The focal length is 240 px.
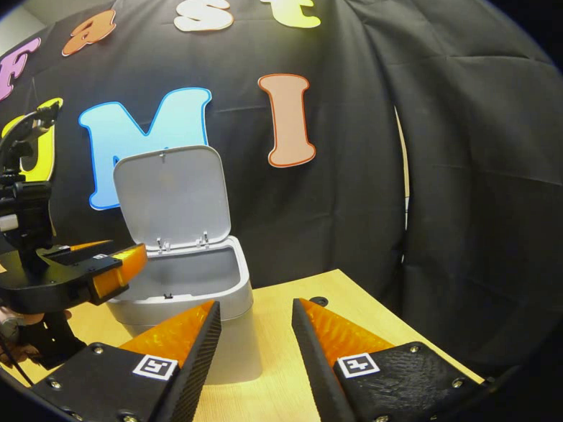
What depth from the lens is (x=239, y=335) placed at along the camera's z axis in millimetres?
260

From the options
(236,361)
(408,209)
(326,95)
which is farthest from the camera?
(408,209)

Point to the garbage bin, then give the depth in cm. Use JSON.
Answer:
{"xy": [195, 299], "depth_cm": 22.3}

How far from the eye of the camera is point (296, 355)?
1.296 feet

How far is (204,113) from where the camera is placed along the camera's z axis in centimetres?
49.7

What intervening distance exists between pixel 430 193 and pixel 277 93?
1.799ft

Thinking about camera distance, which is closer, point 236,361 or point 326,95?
point 236,361

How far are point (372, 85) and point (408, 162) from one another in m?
0.298

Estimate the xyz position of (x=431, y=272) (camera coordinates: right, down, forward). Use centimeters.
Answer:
(51.0, 23.4, 62.6)

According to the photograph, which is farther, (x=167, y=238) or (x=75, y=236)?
(x=75, y=236)

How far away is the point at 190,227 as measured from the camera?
381mm

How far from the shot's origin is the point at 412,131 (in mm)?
571

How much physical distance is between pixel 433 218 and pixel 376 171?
0.251m

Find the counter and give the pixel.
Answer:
(282, 384)

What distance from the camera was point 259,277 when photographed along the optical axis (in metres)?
0.695

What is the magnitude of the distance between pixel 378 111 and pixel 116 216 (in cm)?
82.3

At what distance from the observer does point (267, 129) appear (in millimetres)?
570

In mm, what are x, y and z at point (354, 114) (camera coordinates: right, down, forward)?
(237, -335, 636)

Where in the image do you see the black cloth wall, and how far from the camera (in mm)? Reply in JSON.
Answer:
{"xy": [440, 155], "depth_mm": 530}

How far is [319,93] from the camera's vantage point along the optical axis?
1.972 ft
